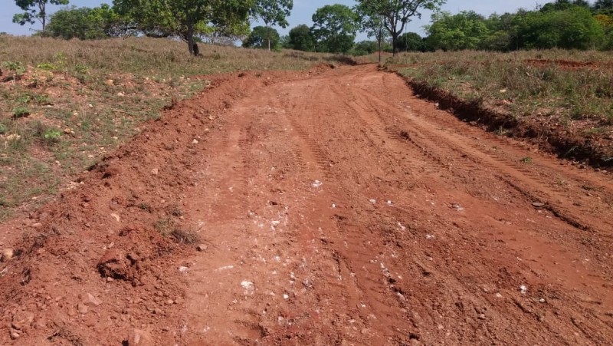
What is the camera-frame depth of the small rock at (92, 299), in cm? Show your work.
Edge pixels: (82, 295), (98, 305)
True size parallel to the image plane ≈ 15.3 cm
Size in the image = √((98 − 82)² + (305 − 295)²) = 19 px
Focal length ≈ 390 px
Distance from the camera = focal length × true size ÷ size in the image = 390 × 15.3 ÷ 19 = 314.1 cm
